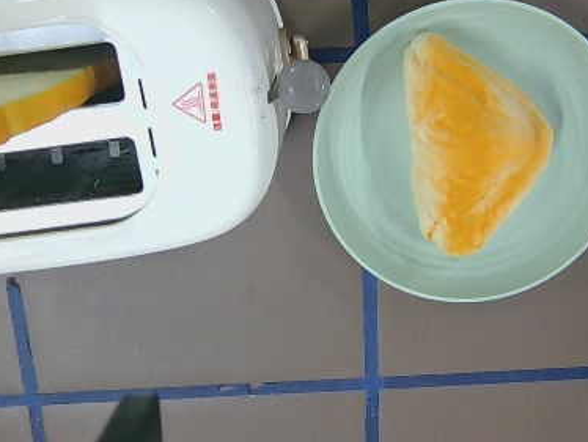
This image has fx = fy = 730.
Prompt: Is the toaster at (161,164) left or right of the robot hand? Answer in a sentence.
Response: The lateral correction needed for the toaster at (161,164) is to the left.

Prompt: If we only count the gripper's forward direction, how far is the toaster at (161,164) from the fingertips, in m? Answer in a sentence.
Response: The fingertips would come level with the toaster at (161,164) after a forward move of 0.163m.

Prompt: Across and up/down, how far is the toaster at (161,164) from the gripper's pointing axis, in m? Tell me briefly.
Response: It's 0.083m to the left and 0.030m up.

